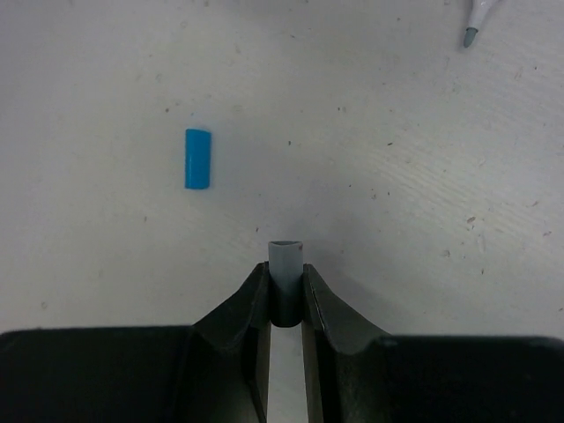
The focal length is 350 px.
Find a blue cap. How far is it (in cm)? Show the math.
Position in the image: (198, 140)
Edges: (197, 189), (198, 130)
Size in the image = sqrt((198 - 197)^2 + (189 - 130)^2) = 59 px
Actual size: about 3.0 cm
Depth = focal length * actual size / size in the image = 350 * 3.0 / 59 = 17.8 cm
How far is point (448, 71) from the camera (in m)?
0.155
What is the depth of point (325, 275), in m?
0.173
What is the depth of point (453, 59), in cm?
15.5
